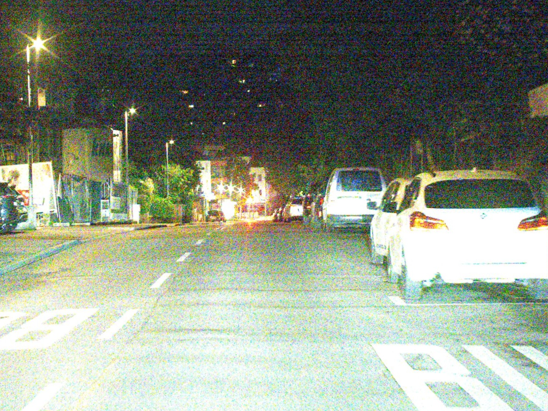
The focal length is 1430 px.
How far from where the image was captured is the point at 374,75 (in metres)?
49.9

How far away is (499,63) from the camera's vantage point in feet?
122

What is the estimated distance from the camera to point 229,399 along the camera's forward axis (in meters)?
9.34

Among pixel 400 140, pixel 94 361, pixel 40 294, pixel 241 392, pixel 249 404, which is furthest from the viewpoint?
pixel 400 140

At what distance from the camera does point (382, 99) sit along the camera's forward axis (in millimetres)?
55933

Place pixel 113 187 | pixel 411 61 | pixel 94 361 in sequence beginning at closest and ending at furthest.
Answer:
pixel 94 361, pixel 411 61, pixel 113 187

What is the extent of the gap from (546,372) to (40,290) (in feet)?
32.7

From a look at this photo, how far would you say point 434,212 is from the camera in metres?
17.0

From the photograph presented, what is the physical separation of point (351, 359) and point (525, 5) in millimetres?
23822

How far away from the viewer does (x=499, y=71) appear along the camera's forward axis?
116ft

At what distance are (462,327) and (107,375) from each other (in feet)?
14.9

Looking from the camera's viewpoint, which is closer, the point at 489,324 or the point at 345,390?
the point at 345,390

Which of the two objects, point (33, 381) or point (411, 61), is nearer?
point (33, 381)

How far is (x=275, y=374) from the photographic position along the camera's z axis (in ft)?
34.7

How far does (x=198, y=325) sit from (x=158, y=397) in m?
4.57

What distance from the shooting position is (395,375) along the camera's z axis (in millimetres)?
10605

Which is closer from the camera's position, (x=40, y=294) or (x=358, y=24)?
(x=40, y=294)

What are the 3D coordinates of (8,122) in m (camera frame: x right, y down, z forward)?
(-6.61, -2.06, 35.36)

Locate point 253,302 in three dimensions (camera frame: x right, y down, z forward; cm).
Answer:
(-24, 111, 1646)

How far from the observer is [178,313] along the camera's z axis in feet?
49.5

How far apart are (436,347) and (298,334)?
5.10ft

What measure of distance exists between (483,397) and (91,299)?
887 cm

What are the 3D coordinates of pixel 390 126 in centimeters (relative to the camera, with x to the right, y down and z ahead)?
(467, -316, 5740)
